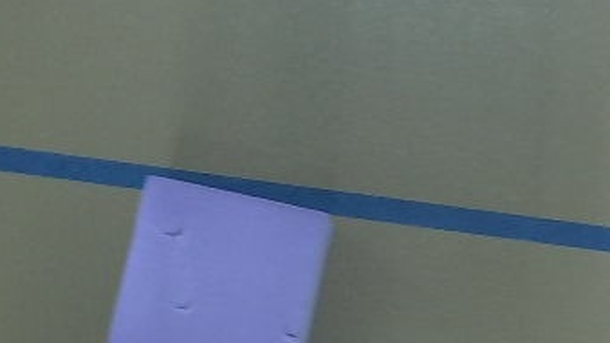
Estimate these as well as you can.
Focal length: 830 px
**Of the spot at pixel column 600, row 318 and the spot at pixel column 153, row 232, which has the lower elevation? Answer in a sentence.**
The one that's lower is the spot at pixel column 600, row 318.

